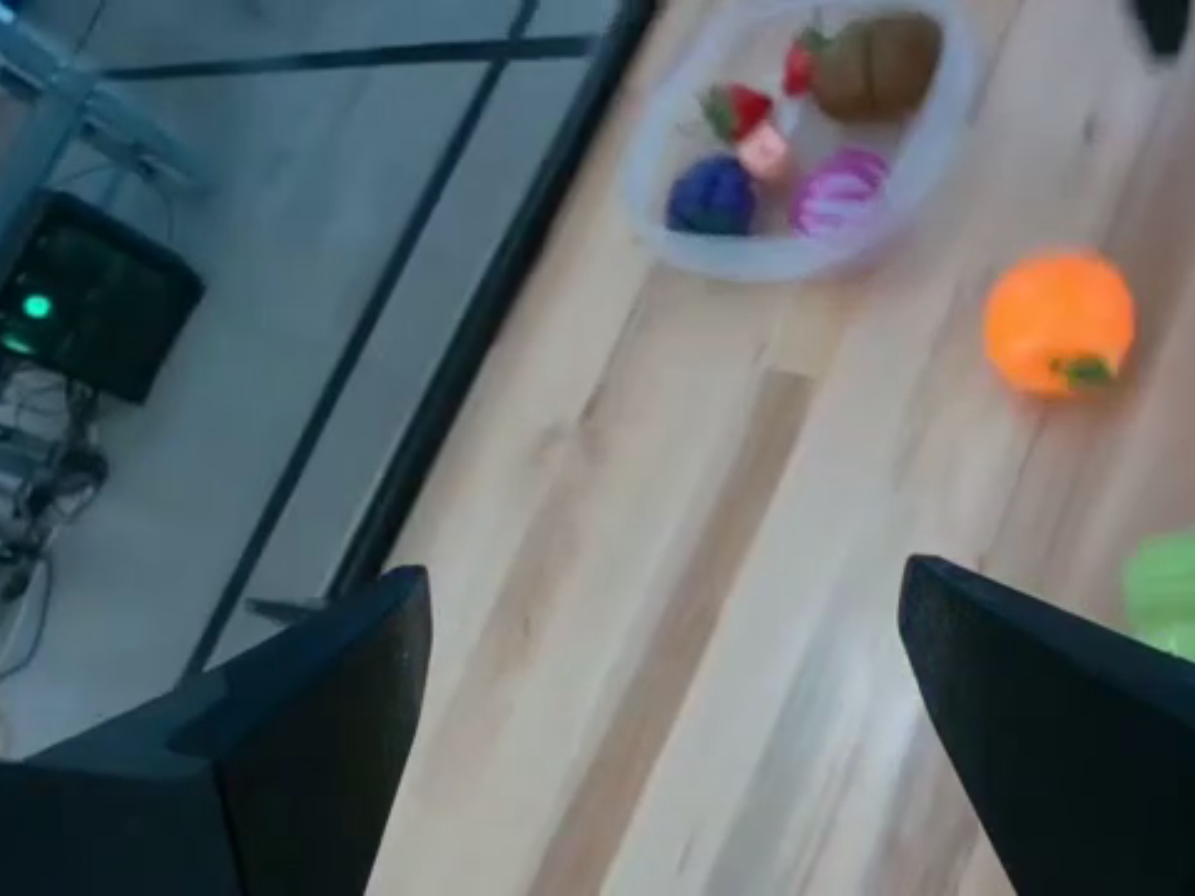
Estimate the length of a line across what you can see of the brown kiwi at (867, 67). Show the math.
Real size ≈ 5.8 cm
Edge pixels: (815, 67), (937, 67)
Apparent size = 937 - 815 = 122 px
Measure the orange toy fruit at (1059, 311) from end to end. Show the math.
Real size ≈ 5.5 cm
Edge pixels: (1059, 255), (1059, 394)
Apparent size = 394 - 255 = 139 px
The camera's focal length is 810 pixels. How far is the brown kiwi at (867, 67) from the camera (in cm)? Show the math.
Distance from the camera = focal length · real size / apparent size = 810 · 5.8 / 122 = 38.5 cm
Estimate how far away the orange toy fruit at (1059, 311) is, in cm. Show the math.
Distance from the camera = focal length · real size / apparent size = 810 · 5.5 / 139 = 32.1 cm
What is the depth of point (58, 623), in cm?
242.8
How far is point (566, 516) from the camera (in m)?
0.453
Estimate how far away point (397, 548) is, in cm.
51.5
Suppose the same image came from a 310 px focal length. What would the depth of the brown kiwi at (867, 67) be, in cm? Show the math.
Distance from the camera = focal length · real size / apparent size = 310 · 5.8 / 122 = 14.7 cm
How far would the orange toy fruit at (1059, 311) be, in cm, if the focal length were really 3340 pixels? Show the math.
Distance from the camera = focal length · real size / apparent size = 3340 · 5.5 / 139 = 132.2 cm
